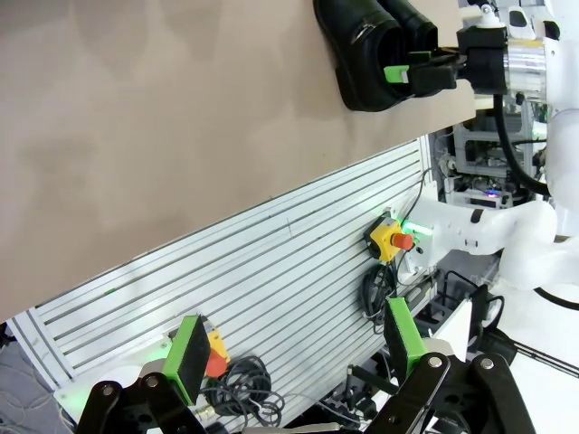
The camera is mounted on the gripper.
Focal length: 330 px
the red emergency button seen at x=401, y=240 depth estimate ... 72.1 cm
sensor-to-pixel x=212, y=180 distance ... 37.8 cm
distance camera to pixel x=240, y=362 ... 59.9 cm
pixel x=270, y=57 depth (from camera) ... 39.2 cm
less depth (pixel x=363, y=169 vs pixel x=59, y=322) ... Pixel x=59, y=322
depth reading for pixel x=458, y=303 ... 255.3 cm
pixel x=221, y=158 depth estimate ... 37.9 cm
